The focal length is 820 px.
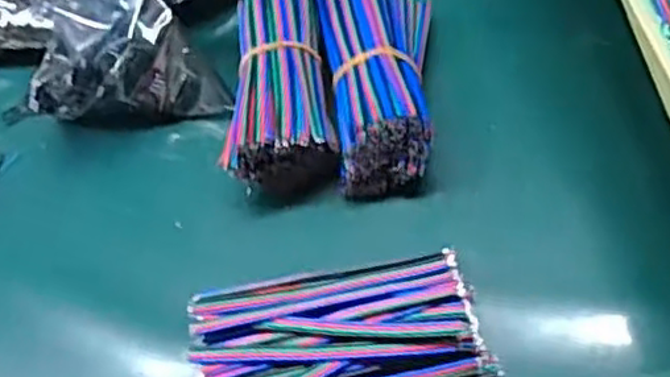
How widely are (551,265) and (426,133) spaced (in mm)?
71

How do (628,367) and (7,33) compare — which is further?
(7,33)

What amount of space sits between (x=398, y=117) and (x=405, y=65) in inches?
1.29

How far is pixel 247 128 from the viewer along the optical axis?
32.6 cm

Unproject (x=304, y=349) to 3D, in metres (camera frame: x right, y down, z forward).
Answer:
(-0.011, 0.058, 0.296)

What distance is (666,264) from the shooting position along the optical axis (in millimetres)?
313

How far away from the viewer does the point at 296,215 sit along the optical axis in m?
0.35

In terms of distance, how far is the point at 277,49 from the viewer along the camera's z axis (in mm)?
346

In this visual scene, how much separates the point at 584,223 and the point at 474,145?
2.23 inches

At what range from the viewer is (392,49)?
0.34m

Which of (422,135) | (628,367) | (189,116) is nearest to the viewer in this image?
(628,367)

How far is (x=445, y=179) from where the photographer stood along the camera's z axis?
1.128 ft

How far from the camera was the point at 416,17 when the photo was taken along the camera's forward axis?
0.37 m

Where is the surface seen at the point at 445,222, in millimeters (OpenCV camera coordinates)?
(45, 14, 333)

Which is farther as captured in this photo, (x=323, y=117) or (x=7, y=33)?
(x=7, y=33)

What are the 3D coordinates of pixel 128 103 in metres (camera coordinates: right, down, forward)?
(-0.092, -0.038, 0.369)

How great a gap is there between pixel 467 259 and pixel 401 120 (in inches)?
2.39

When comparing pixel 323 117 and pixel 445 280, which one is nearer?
pixel 445 280

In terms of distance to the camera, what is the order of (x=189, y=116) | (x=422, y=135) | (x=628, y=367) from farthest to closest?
(x=189, y=116)
(x=422, y=135)
(x=628, y=367)

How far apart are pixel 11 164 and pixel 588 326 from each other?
0.850 feet

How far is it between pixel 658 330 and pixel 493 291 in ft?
0.20

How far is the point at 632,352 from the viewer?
296 mm

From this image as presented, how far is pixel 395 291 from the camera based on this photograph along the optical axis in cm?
30.2
